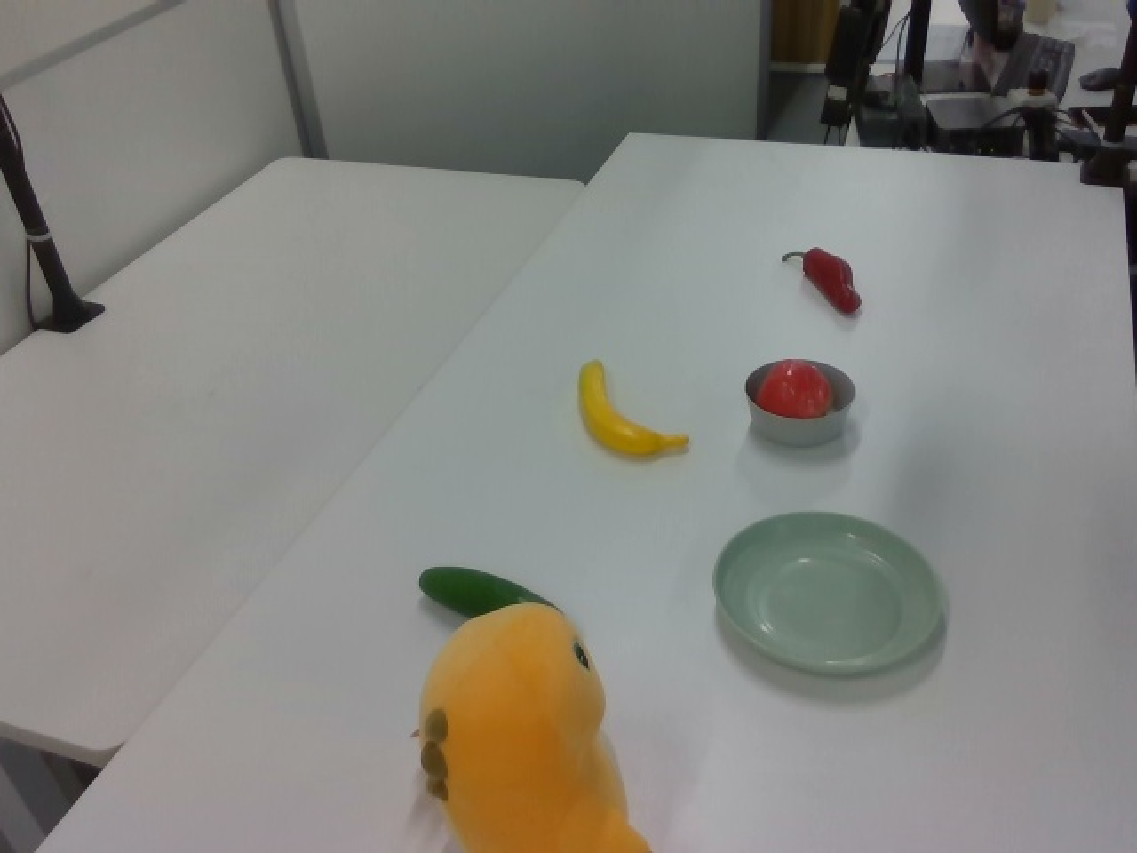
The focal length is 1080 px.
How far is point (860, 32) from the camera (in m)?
0.933
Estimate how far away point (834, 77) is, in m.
0.955
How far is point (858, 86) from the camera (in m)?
1.062
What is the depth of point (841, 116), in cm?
99.1
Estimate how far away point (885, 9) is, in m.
1.031
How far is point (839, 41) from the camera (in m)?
0.942
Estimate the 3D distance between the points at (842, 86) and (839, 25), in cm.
5.4
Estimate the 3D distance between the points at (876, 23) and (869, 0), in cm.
2.8
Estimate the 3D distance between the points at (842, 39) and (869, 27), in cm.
4.4
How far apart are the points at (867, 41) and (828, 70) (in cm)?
5.2
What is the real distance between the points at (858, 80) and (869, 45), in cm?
9.3
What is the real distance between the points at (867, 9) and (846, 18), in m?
0.032
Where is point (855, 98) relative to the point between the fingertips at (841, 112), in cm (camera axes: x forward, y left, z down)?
3.0, -2.2, -2.3
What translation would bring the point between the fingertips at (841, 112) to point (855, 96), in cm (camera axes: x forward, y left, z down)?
3.0, -2.1, -2.4
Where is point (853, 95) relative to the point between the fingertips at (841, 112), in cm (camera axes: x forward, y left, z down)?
3.0, -2.0, -2.6
